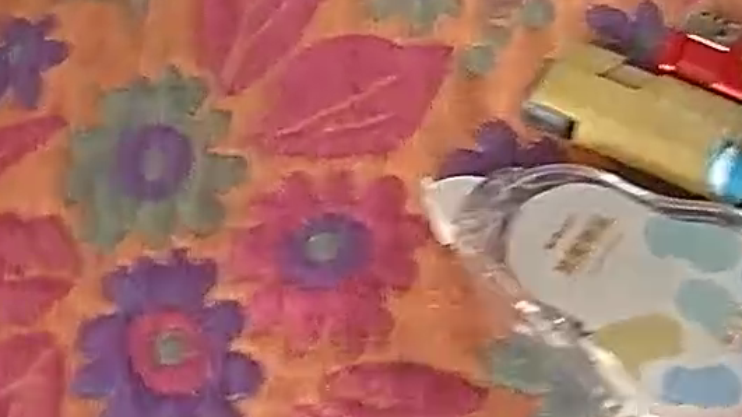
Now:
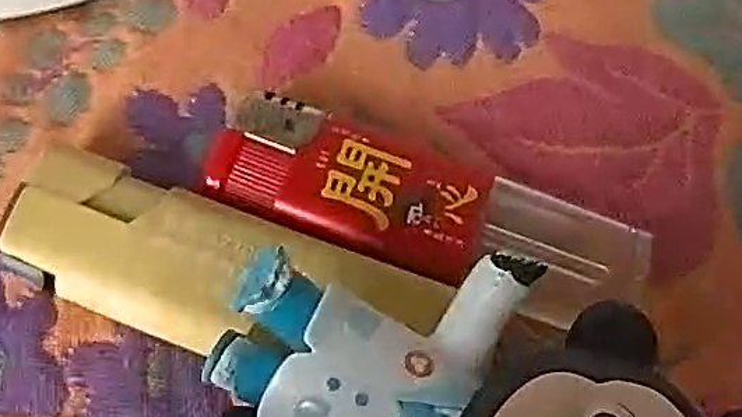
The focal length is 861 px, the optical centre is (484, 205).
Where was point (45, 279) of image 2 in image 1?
[566, 126]
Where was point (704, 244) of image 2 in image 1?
out of view
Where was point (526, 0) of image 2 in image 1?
out of view
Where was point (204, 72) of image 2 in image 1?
out of view
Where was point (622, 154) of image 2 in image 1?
out of view
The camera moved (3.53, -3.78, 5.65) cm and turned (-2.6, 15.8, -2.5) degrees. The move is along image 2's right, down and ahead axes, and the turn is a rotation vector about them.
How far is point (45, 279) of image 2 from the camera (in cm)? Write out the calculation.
Match in image 1: (566, 126)
Lens distortion: too large to triangulate
Estimated depth ≈ 12.0 cm
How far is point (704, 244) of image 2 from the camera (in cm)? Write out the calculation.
Match in image 1: out of view, so can't triangulate
Estimated depth ≈ 16.2 cm
